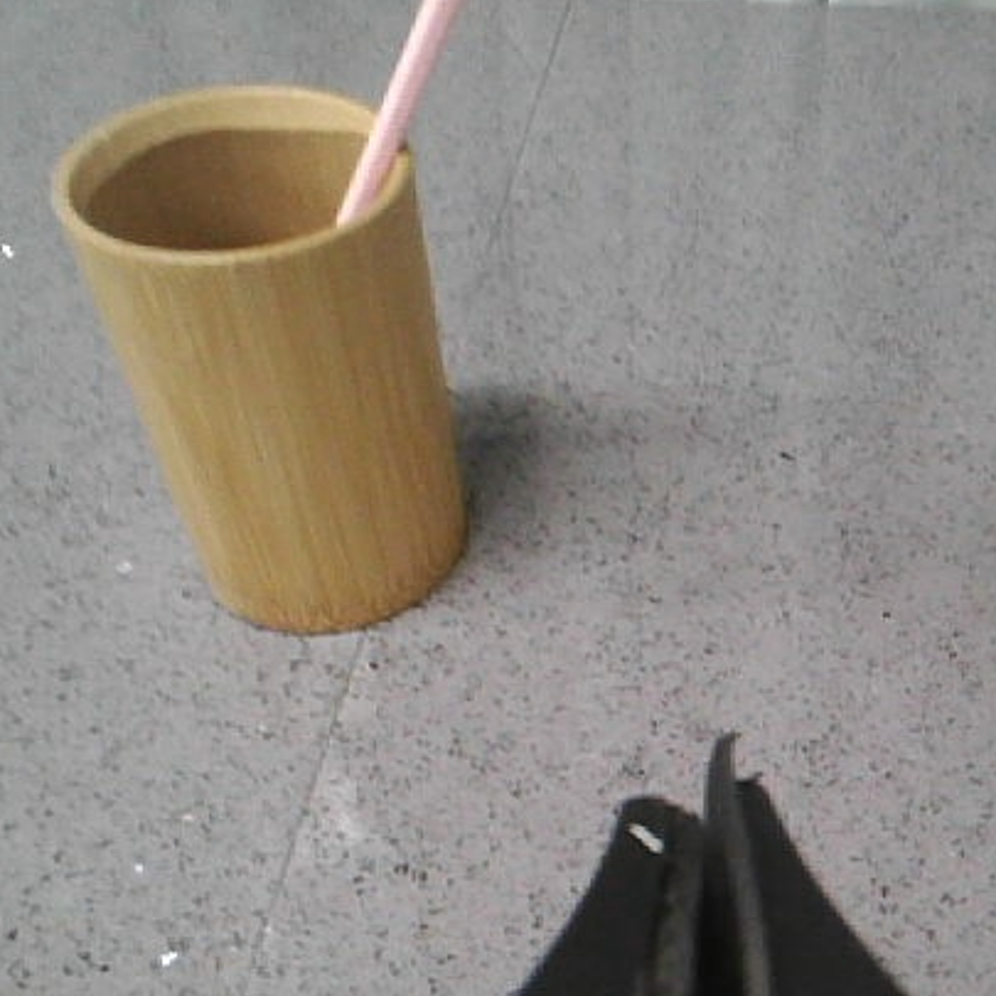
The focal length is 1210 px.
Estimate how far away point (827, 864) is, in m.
0.31
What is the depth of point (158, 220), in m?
0.32
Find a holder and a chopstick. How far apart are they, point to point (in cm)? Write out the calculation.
Holder: at (279, 362), depth ≈ 28.8 cm
Chopstick: at (402, 104), depth ≈ 29.0 cm
Gap in the image plane ≈ 6.8 cm
Depth gap = 29.0 - 28.8 = 0.2 cm
Straight-line distance = √(gap in the image plane² + depth gap²) = √(6.8² + 0.2²) = 6.8 cm
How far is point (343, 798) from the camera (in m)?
0.32
